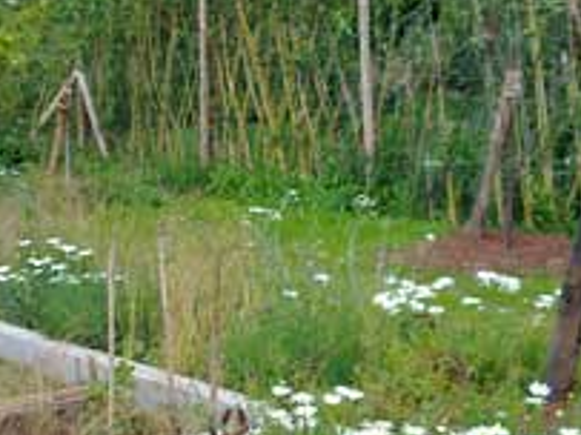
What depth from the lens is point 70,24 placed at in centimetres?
1238

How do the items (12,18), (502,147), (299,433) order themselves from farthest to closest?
1. (12,18)
2. (502,147)
3. (299,433)

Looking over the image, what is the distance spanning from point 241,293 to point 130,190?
4462 mm

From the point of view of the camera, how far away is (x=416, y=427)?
11.4ft

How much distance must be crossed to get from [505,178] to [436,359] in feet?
11.5

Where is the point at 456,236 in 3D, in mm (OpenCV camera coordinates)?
(938, 105, 8079)

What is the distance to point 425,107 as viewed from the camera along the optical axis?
9574 millimetres

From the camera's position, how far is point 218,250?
20.1ft

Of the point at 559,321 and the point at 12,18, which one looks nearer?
the point at 559,321

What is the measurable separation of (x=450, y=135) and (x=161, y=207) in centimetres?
198

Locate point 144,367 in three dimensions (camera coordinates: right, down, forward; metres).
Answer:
(-0.50, 0.51, 4.89)

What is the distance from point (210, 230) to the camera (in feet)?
23.5

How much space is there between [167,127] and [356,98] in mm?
2310

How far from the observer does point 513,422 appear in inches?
166

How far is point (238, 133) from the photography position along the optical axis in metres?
11.2

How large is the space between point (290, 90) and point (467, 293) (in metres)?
4.21

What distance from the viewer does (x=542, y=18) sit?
868cm

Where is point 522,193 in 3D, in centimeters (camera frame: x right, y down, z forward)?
(143, -15, 879)

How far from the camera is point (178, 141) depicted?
466 inches

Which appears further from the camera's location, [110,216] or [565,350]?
[110,216]

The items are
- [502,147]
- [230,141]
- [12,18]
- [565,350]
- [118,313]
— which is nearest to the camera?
[565,350]

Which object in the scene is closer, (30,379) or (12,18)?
(30,379)

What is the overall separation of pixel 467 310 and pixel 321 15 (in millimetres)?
4603
